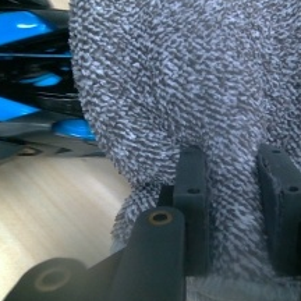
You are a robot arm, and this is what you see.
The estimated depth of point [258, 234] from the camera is 82mm.
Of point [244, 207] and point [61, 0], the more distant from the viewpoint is point [61, 0].
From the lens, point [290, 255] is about 73mm away.
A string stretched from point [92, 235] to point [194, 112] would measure 77mm.
